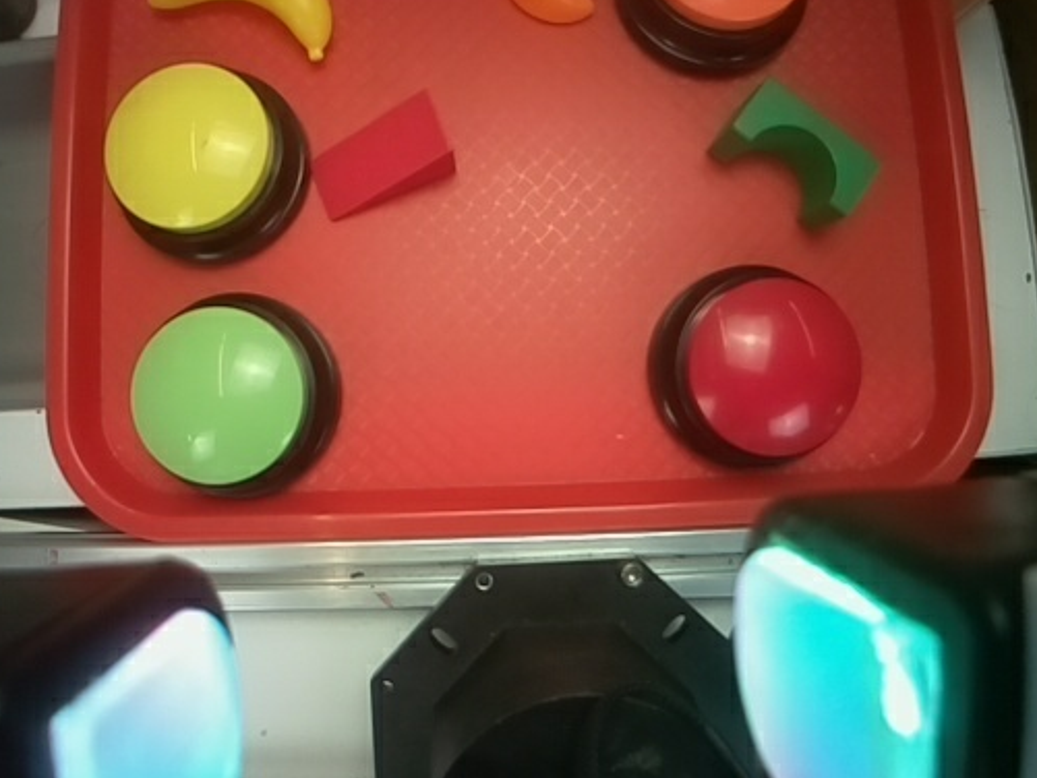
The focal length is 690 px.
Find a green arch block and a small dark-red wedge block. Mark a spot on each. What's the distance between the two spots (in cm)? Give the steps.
Green arch block: pixel (802, 150), depth ≈ 29.6 cm
Small dark-red wedge block: pixel (383, 158), depth ≈ 29.6 cm
Offset across the image ≈ 18.4 cm
Depth offset = 29.6 - 29.6 = 0.0 cm
Total distance = √(offset across the image² + depth offset²) = √(18.4² + 0.0²) = 18.4 cm
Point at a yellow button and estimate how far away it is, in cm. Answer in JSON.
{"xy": [197, 158], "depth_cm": 27.3}
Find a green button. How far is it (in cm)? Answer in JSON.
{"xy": [226, 396], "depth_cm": 26.7}
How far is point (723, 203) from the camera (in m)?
0.31
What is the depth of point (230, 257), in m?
0.30
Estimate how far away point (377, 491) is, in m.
0.30
